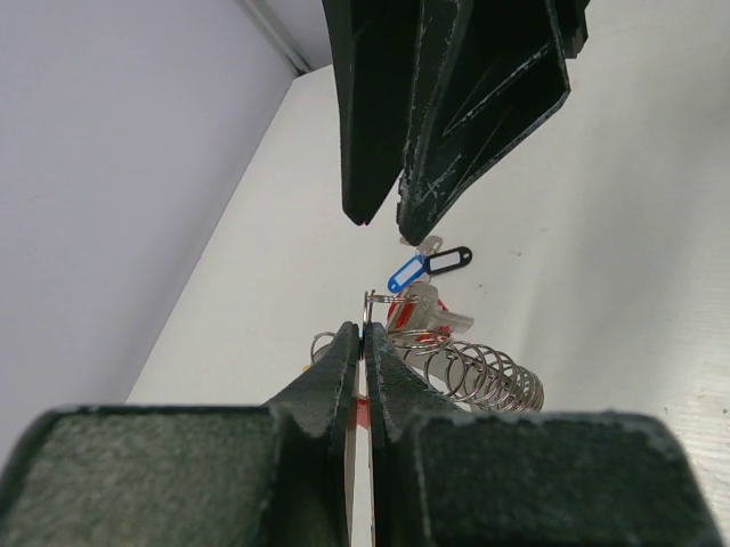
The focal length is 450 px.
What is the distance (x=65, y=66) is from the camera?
58.4 cm

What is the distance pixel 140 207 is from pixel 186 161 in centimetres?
10.9

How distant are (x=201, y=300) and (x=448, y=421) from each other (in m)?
0.657

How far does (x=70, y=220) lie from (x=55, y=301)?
0.356 feet

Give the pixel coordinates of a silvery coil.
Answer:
(485, 376)

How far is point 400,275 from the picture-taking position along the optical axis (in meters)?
0.452

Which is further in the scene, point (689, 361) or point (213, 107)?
point (213, 107)

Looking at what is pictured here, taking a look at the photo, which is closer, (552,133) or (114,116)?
(552,133)

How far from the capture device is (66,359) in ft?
1.929

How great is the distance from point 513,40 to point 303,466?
156 mm

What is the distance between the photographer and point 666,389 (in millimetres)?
281

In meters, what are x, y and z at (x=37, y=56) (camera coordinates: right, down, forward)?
(-0.416, -0.281, 0.561)

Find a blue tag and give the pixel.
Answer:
(405, 275)

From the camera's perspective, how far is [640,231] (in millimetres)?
340

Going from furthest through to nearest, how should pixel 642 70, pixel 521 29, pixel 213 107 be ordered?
pixel 213 107, pixel 642 70, pixel 521 29

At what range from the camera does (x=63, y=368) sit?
586 mm

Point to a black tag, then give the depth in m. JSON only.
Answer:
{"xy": [448, 260], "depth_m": 0.425}

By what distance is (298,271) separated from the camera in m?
0.550

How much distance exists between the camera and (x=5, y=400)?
0.539 m

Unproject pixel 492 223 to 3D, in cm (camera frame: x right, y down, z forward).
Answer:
(12.0, -5.1, 42.3)
